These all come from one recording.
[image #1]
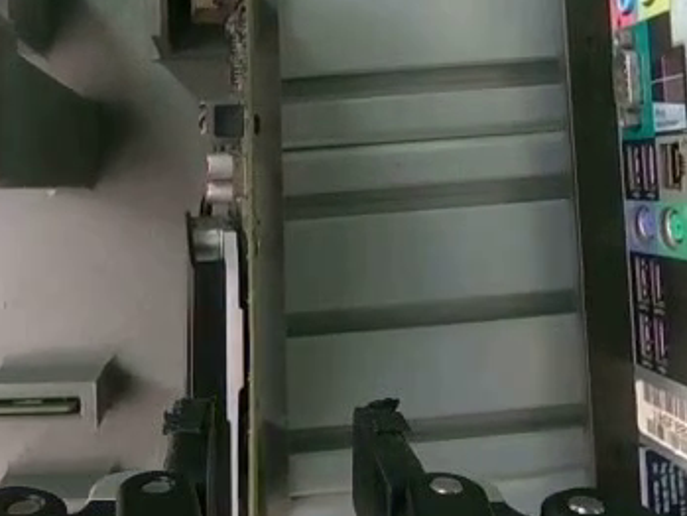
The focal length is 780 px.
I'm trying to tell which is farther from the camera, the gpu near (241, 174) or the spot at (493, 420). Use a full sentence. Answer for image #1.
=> Of the two, the gpu near (241, 174) and the spot at (493, 420), the farther is the spot at (493, 420).
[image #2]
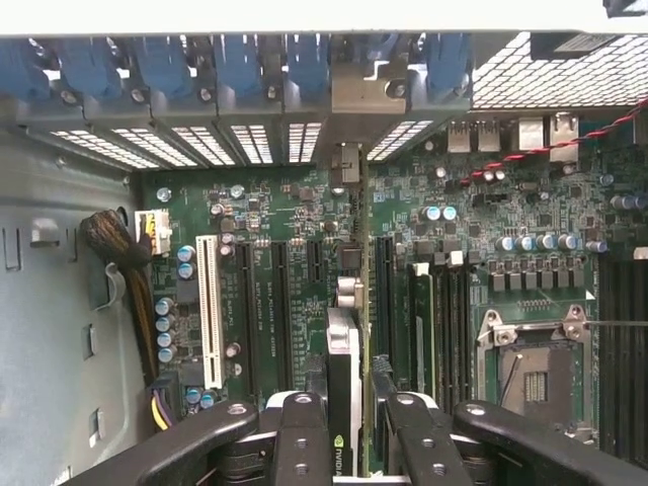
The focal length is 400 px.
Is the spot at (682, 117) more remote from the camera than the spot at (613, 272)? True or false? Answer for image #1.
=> False
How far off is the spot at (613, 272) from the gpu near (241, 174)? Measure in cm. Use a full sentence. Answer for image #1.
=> The spot at (613, 272) lies at a distance from the gpu near (241, 174) of about 13.9 cm.
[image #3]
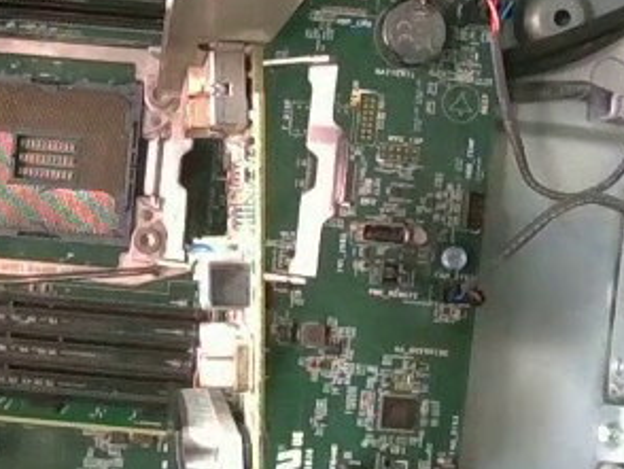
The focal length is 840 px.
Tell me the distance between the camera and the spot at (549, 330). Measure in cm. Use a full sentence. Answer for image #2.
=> The spot at (549, 330) has a depth from the camera of 24.9 cm.
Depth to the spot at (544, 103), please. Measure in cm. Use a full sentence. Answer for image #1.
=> The spot at (544, 103) sits 27.0 cm from the camera.
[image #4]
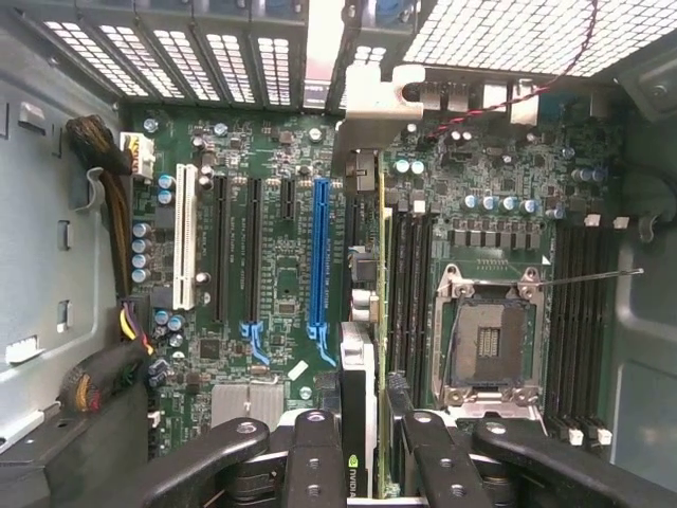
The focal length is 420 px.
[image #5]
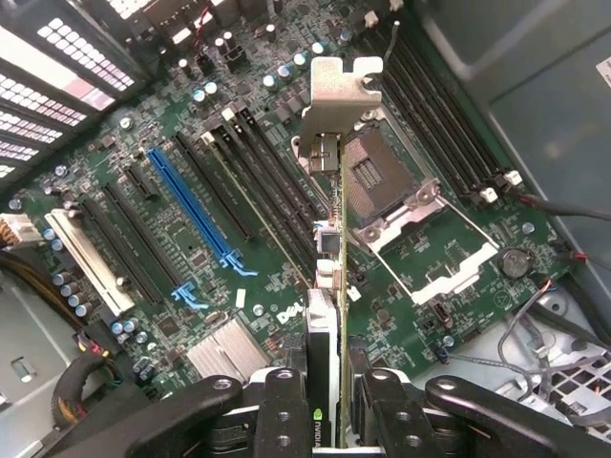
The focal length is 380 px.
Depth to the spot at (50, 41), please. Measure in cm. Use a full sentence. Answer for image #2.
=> The scene depth at the spot at (50, 41) is 10.9 cm.
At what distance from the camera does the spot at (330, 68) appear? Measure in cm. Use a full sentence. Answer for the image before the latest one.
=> Measured from the camera, the spot at (330, 68) is 19.6 cm away.
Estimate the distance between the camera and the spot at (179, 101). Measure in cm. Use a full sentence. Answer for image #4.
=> The z-distance from the camera to the spot at (179, 101) is 24.8 cm.
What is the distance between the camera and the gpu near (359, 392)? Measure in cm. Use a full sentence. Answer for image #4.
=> The estimated depth of the gpu near (359, 392) from the camera is 13.3 cm.
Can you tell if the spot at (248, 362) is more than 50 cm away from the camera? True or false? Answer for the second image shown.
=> False
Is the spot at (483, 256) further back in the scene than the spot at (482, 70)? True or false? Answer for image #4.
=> True
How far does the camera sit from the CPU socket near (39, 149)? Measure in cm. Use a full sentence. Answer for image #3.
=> The depth of the CPU socket near (39, 149) is 26.0 cm.
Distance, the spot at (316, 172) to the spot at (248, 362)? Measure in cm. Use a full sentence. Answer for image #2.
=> Going straight from the spot at (316, 172) to the spot at (248, 362) covers 11.8 cm.
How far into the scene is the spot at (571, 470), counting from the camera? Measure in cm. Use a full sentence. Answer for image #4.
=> The estimated depth of the spot at (571, 470) from the camera is 8.3 cm.
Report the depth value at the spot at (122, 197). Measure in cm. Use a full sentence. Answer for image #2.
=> The photo places the spot at (122, 197) at a depth of 21.4 cm.
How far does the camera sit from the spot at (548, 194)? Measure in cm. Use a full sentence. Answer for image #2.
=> The camera sees the spot at (548, 194) at a depth of 23.8 cm.
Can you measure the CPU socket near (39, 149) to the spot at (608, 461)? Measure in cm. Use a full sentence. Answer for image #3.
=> Between the CPU socket near (39, 149) and the spot at (608, 461), the distance is 22.3 cm.
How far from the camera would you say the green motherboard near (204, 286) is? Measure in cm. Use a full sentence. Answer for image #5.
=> From where the picture was taken, the green motherboard near (204, 286) is about 27.3 cm away.
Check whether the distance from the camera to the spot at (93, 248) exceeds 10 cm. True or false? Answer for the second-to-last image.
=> True
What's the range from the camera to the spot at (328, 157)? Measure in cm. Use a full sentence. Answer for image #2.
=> As far as I can tell, the spot at (328, 157) is 20.6 cm from the camera.
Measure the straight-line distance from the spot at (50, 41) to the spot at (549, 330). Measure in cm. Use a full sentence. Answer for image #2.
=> Measured point to point, the spot at (50, 41) and the spot at (549, 330) are 28.2 cm apart.
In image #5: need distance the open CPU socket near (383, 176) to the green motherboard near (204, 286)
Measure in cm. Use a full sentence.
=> Taking depth into account, the open CPU socket near (383, 176) and the green motherboard near (204, 286) are 15.1 cm apart.
